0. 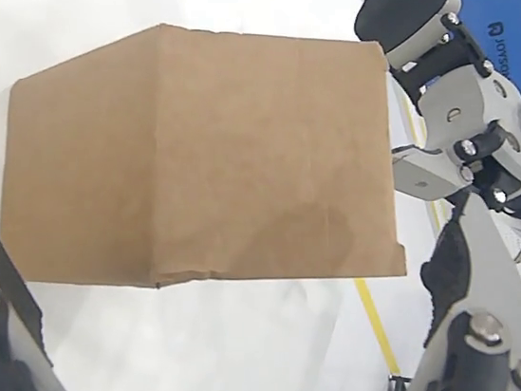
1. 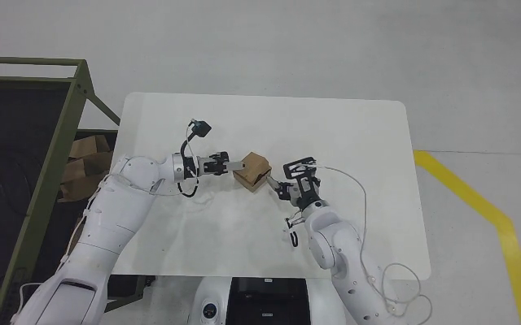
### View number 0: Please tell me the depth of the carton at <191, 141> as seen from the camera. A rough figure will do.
14 cm.

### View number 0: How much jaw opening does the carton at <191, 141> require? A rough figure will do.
8 cm

